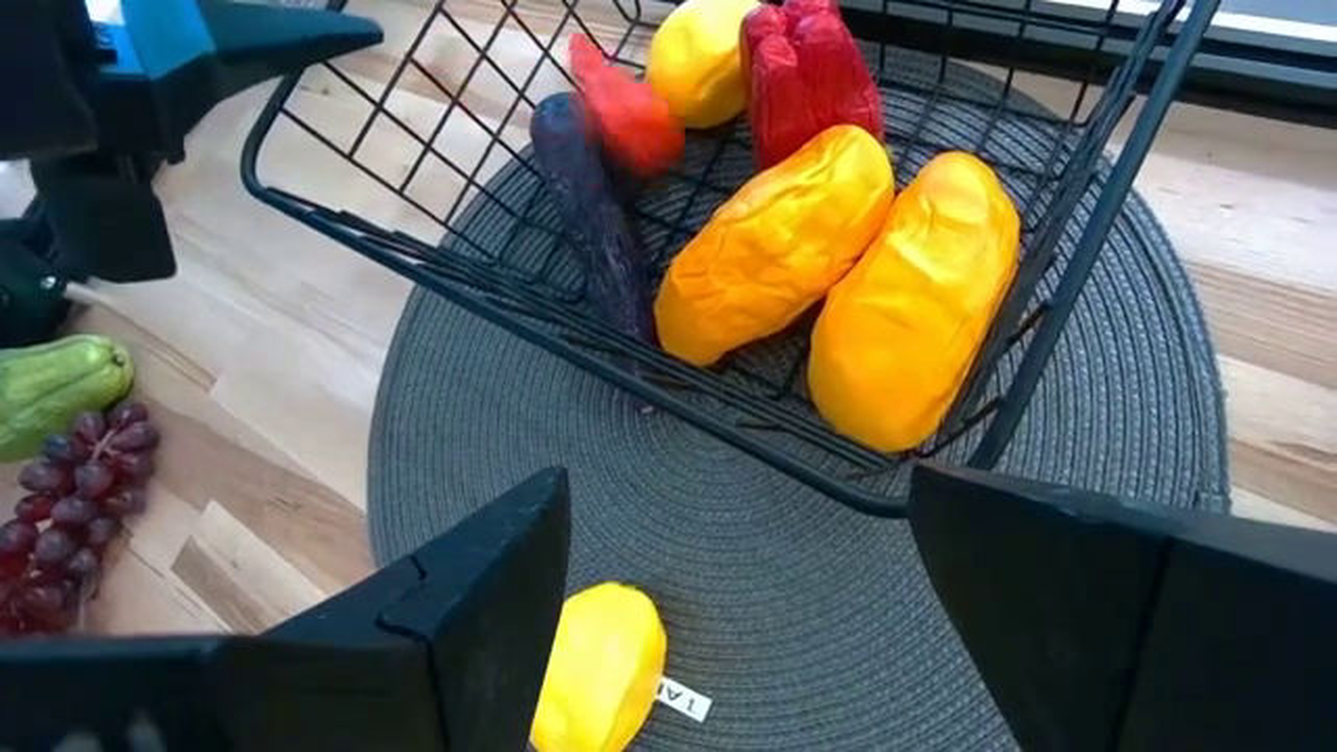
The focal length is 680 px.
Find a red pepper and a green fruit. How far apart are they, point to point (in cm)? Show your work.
Red pepper: at (809, 82), depth ~ 25.6 cm
Green fruit: at (67, 377), depth ~ 40.1 cm
Difference in the image plane ~ 43.0 cm
Depth difference = 40.1 - 25.6 = 14.5 cm
Distance = sqrt(difference in the image plane**2 + depth difference**2) = sqrt(43.0**2 + 14.5**2) = 45.4 cm
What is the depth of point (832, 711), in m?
0.252
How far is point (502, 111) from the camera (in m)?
0.394
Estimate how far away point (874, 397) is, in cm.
23.9
